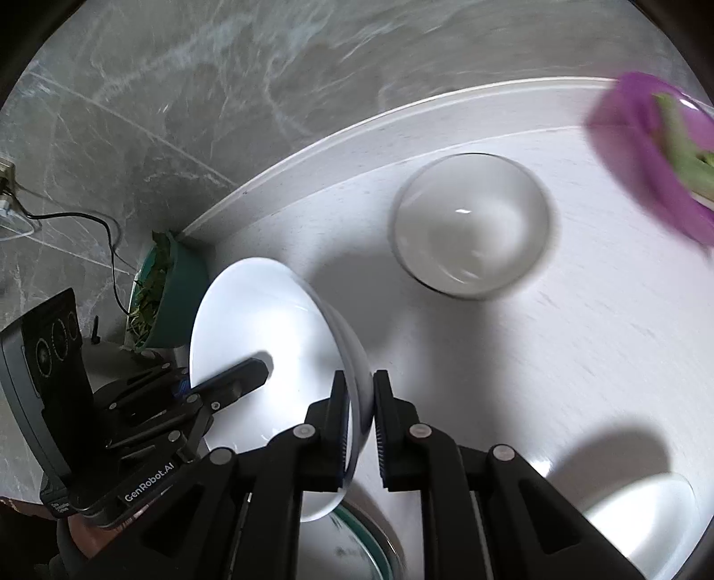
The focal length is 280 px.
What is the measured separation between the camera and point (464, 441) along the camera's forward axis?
18.1 cm

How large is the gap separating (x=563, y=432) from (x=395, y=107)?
321 millimetres

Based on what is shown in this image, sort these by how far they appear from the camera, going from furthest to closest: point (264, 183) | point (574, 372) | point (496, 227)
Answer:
point (264, 183), point (496, 227), point (574, 372)

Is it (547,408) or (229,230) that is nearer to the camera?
(547,408)

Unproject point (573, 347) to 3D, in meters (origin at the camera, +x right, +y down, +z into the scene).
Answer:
(0.162, 0.032, 0.157)

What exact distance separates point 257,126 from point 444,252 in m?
0.225

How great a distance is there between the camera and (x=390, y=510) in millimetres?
190

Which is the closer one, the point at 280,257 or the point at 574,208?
the point at 574,208

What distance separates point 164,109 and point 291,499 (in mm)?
317

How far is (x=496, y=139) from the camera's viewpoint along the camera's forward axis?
223 mm

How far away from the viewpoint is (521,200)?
199mm

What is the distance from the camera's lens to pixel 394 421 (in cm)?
8.1

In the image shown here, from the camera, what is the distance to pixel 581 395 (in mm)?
145

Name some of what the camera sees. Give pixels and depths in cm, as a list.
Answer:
- desk [558,357]: 16.2 cm

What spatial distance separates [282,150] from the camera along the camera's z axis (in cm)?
26.3

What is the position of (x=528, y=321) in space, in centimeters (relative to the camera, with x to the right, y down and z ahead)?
(12.9, 1.3, 18.0)

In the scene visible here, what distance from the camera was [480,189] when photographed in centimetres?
21.9

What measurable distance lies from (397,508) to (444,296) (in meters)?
0.189
